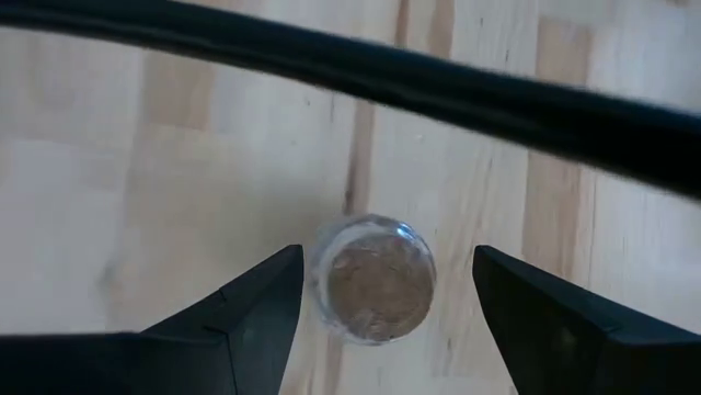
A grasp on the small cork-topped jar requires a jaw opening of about 0.035 meters.
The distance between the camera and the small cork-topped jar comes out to 0.099 meters.
